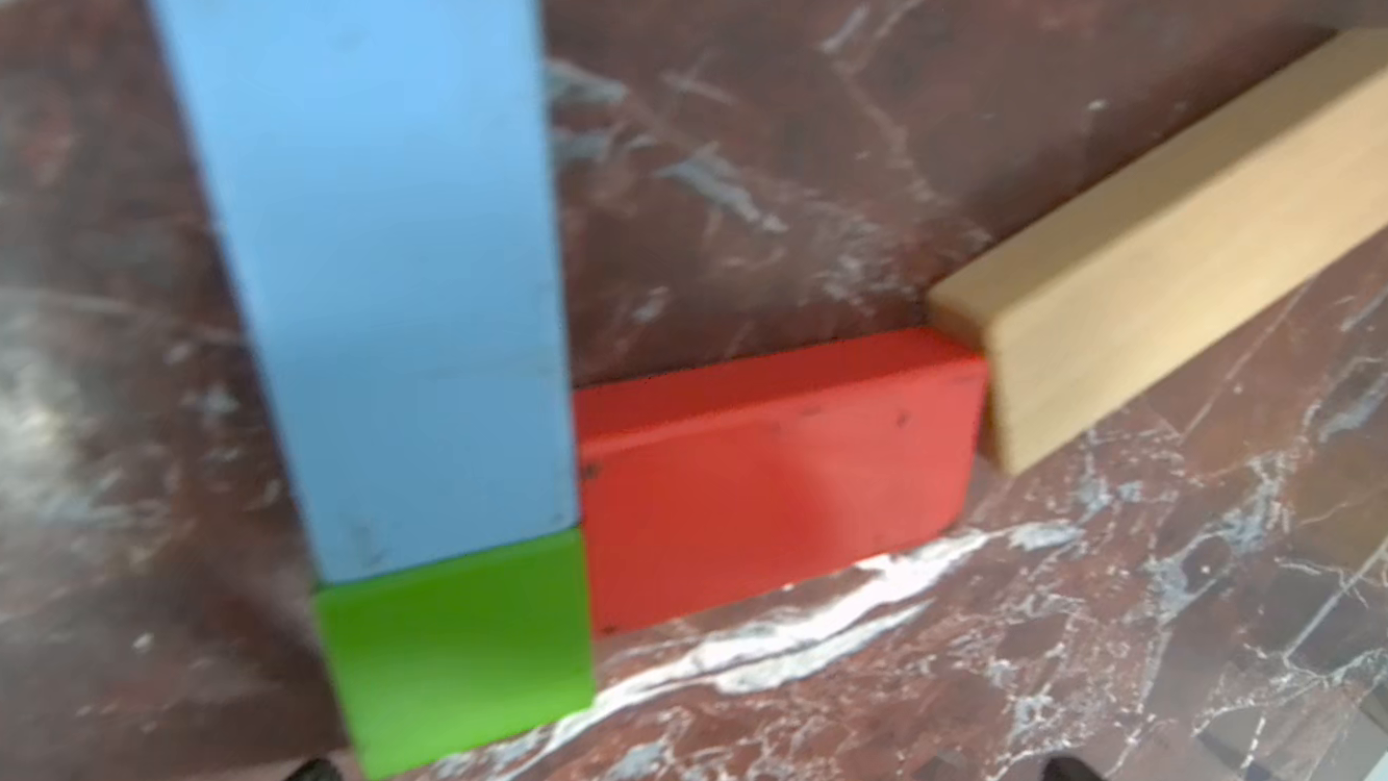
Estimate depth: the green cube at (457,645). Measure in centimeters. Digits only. 8.4
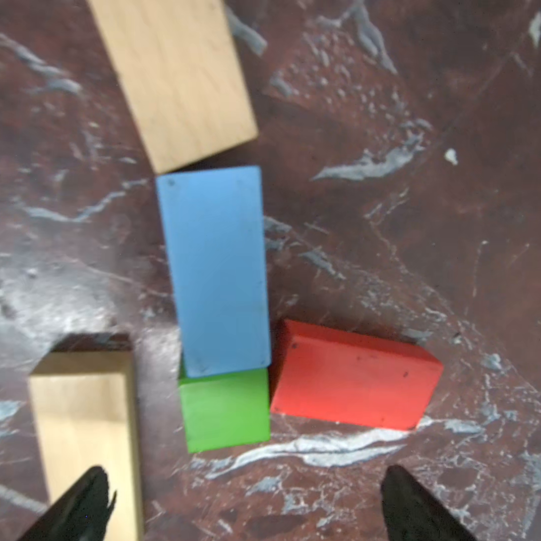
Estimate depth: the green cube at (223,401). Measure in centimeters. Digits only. 11.6
